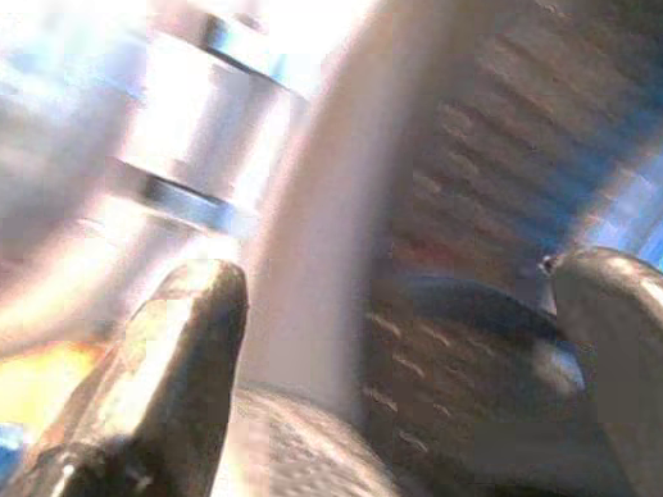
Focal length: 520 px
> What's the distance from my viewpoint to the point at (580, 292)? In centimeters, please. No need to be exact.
About 9 centimeters
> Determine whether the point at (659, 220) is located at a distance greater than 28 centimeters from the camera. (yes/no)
Yes
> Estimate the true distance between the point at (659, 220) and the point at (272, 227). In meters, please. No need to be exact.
About 0.53 meters
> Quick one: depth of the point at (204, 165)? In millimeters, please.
About 251 millimeters
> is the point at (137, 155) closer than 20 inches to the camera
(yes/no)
Yes
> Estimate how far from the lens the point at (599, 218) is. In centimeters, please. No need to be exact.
About 60 centimeters
